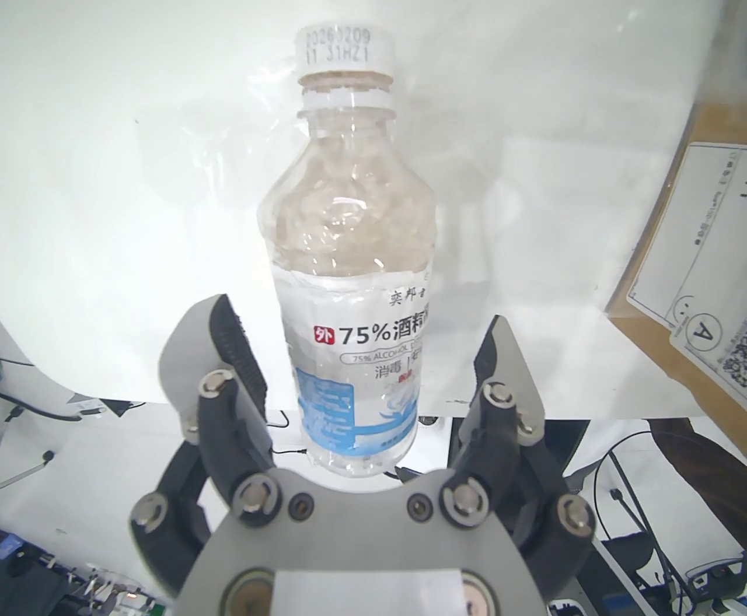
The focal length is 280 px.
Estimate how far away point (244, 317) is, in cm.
17.6
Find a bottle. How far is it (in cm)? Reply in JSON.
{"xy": [348, 221], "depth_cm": 8.2}
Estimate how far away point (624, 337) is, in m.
0.159
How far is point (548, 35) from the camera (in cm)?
9.3
